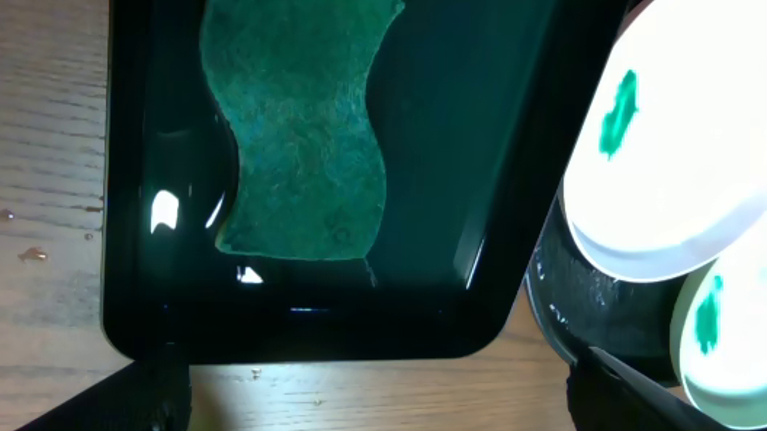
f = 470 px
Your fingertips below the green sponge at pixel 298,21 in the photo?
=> Yes.
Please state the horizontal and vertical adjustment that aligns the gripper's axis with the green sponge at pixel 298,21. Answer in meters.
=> Shift 0.029 m to the left and 0.057 m up.
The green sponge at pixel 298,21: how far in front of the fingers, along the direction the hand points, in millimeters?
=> I'd say 108 mm.
